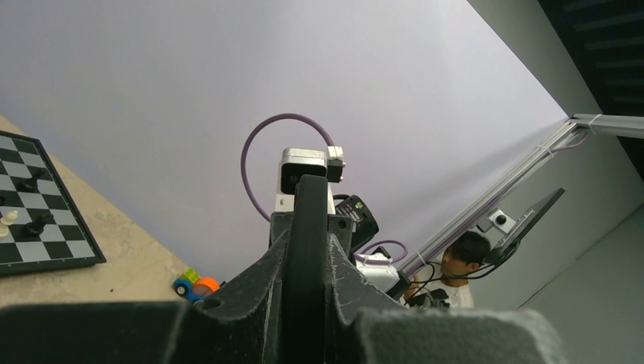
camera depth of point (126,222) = 72 centimeters
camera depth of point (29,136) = 69 centimeters
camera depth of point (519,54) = 212 centimeters
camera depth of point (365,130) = 77 centimeters
